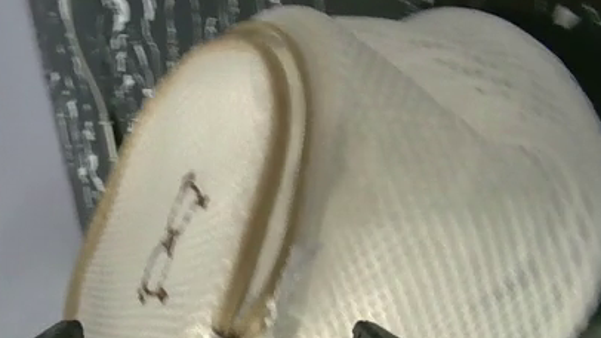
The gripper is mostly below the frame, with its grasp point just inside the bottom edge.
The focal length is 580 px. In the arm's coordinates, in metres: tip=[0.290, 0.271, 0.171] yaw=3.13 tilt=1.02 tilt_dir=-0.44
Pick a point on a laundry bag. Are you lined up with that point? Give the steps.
Laundry bag: at (324, 174)
Where the gripper would land, going straight down: (269, 310)
Offset right in the image ≈ -0.009 m, ignoring height (the point only appears right of the landing spot because of the viewpoint)
Offset up in the image ≈ 0.030 m
Image right, in the arm's axes = (cos(yaw), sin(yaw)) = (cos(3.13), sin(3.13)) = (-1.000, 0.012)
Image up, in the arm's axes = (-sin(yaw), cos(yaw)) = (-0.012, -1.000)
Move = offset right × image right + offset up × image up = -0.009 × (-1.000, 0.012) + 0.030 × (-0.012, -1.000) = (0.009, -0.030) m
Goal = tip + move = (0.290, 0.271) + (0.009, -0.030) = (0.299, 0.241) m
Length of the move = √(0.009² + (-0.030)²) = 0.031 m
Lined up (within 0.02 m)? 0.031 ≥ 0.02, so no
